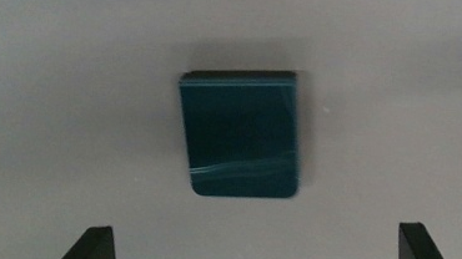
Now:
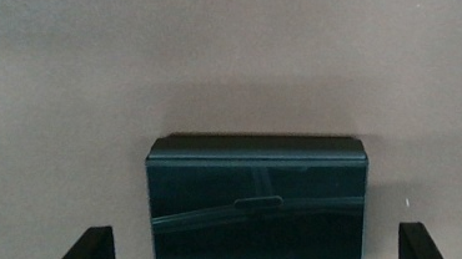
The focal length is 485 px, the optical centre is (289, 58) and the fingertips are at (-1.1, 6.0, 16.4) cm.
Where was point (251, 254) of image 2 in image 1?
[246, 137]
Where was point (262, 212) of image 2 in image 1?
[253, 114]
